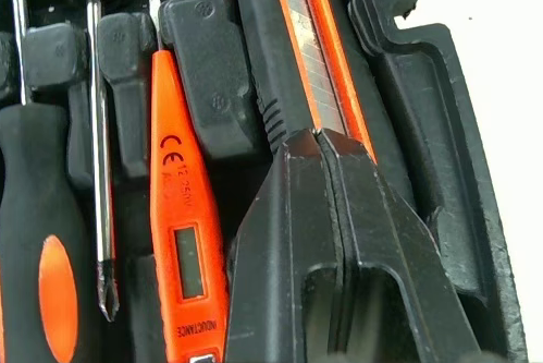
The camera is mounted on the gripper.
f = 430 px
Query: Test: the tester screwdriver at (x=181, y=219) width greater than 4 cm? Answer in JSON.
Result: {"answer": false}
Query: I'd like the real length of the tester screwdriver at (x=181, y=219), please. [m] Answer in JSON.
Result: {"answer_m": 0.082}
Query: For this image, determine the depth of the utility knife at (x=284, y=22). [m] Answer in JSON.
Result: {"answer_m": 0.115}
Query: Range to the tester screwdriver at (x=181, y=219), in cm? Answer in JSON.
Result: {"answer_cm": 10.9}
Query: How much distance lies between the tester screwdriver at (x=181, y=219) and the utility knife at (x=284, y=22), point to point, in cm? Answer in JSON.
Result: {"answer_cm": 5.8}
